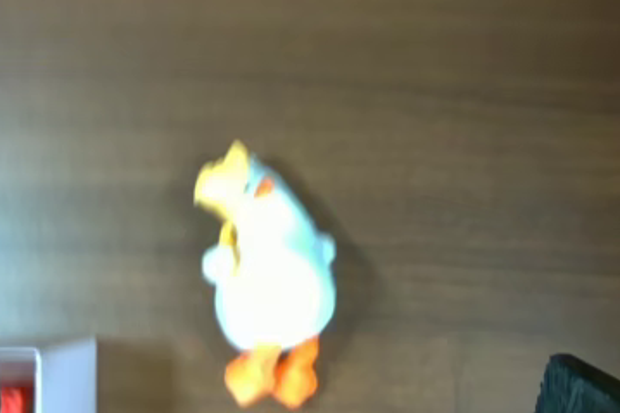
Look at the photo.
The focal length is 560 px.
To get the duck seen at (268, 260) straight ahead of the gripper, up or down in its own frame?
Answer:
Down
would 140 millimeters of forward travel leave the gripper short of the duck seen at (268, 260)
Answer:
Yes
